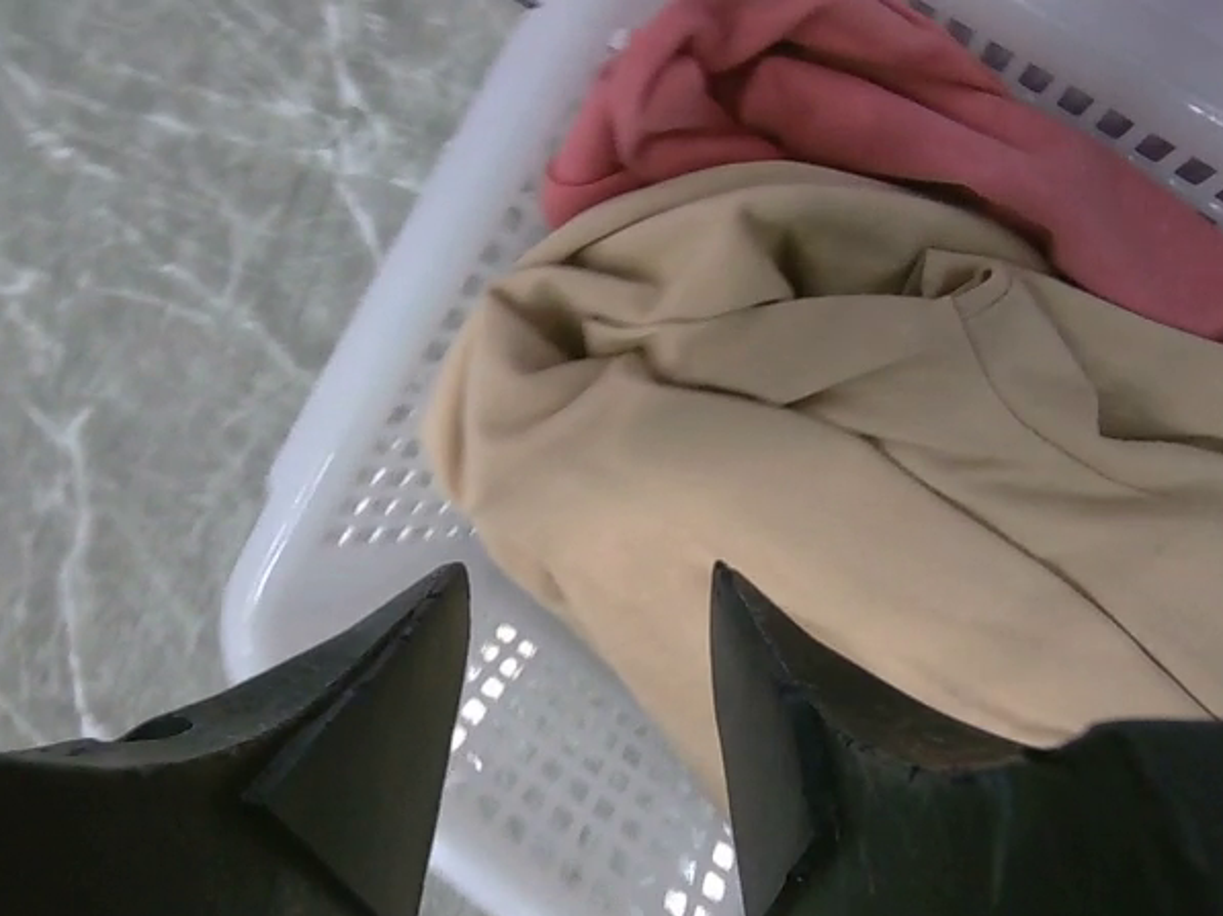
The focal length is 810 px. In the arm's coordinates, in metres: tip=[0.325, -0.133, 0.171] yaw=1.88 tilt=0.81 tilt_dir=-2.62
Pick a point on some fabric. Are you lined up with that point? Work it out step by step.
Fabric: at (859, 87)
Where the gripper would land if lowered vertically: (653, 536)
Error right in the image ~ 0.050 m
Error up in the image ~ 0.107 m
Image right, in the arm's axes = (cos(yaw), sin(yaw)) = (cos(1.88), sin(1.88)) = (-0.304, 0.953)
Image up, in the arm's axes = (-sin(yaw), cos(yaw)) = (-0.953, -0.304)
Move = error right * image right + error up * image up = 0.050 * (-0.304, 0.953) + 0.107 * (-0.953, -0.304) = (-0.117, 0.015) m
Target = tip + move = (0.325, -0.133) + (-0.117, 0.015) = (0.208, -0.118) m
Distance to move = sqrt((-0.117)**2 + 0.015**2) = 0.118 m
Lined up (within 0.02 m)? 0.118 >= 0.02, so no
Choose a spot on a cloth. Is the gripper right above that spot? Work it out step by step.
Cloth: at (810, 378)
Where the gripper would land if lowered vertically: (653, 536)
Error right in the image ~ 0.040 m
Error up in the image ~ 0.041 m
Image right, in the arm's axes = (cos(yaw), sin(yaw)) = (cos(1.88), sin(1.88)) = (-0.304, 0.953)
Image up, in the arm's axes = (-sin(yaw), cos(yaw)) = (-0.953, -0.304)
Move = error right * image right + error up * image up = 0.040 * (-0.304, 0.953) + 0.041 * (-0.953, -0.304) = (-0.051, 0.026) m
Target = tip + move = (0.325, -0.133) + (-0.051, 0.026) = (0.274, -0.107) m
Distance to move = sqrt((-0.051)**2 + 0.026**2) = 0.057 m
Lined up (within 0.02 m)? 0.057 >= 0.02, so no
